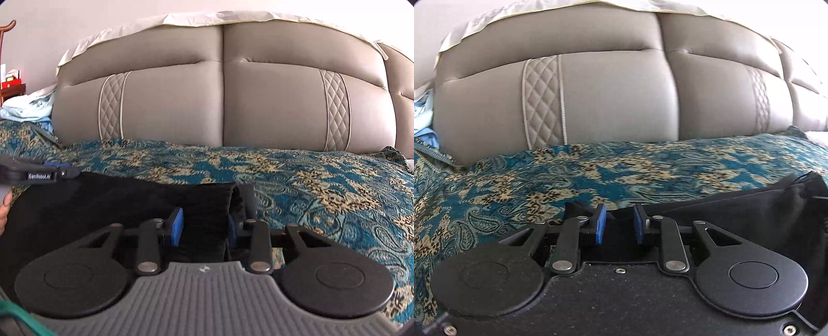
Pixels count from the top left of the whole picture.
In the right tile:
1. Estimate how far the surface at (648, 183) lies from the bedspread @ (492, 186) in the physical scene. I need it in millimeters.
242
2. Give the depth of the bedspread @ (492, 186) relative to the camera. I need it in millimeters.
259
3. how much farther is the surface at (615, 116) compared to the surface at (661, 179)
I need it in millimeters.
162
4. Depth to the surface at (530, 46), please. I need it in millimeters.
366
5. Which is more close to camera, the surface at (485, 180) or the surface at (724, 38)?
surface at (485, 180)
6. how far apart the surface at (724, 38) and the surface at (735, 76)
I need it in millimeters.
141
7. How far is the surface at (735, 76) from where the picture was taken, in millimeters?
471
